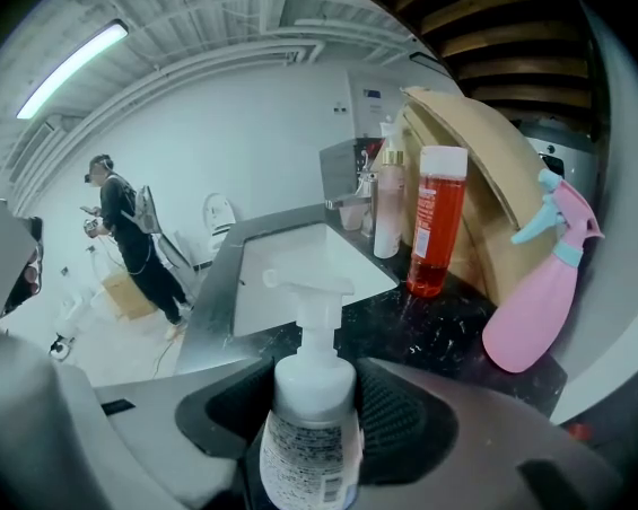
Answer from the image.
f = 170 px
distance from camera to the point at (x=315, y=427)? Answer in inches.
2.6

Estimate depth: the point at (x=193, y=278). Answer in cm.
203.8

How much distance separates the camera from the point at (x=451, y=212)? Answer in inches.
6.9

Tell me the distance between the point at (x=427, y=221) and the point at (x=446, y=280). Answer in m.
0.153

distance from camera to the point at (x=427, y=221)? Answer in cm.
19.7

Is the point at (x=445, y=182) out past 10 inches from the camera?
No

